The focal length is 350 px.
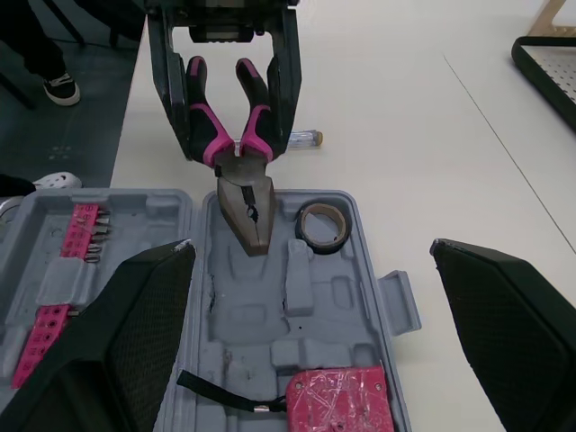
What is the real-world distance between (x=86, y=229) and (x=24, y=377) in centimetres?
9.6

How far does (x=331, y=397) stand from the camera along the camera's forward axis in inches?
7.65

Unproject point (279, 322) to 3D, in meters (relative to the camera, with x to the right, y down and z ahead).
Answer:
(-0.007, 0.069, 0.233)

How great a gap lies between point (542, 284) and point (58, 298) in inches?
9.50

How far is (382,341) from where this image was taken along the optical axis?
0.220m

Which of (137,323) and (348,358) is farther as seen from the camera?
(348,358)

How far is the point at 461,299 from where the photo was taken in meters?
0.088

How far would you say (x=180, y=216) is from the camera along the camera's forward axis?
0.253 meters

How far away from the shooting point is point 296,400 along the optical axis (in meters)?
0.193

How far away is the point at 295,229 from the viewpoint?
271 mm

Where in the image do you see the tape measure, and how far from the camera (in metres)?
(337, 400), 0.194 metres

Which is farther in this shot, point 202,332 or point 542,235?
point 542,235

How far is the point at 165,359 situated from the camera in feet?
0.255

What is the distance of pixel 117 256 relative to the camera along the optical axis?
0.246 metres

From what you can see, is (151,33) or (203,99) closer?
(151,33)

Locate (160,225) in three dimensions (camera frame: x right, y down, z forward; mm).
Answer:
(-98, 6, 266)

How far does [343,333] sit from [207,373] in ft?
0.290

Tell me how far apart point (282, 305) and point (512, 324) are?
0.600 feet
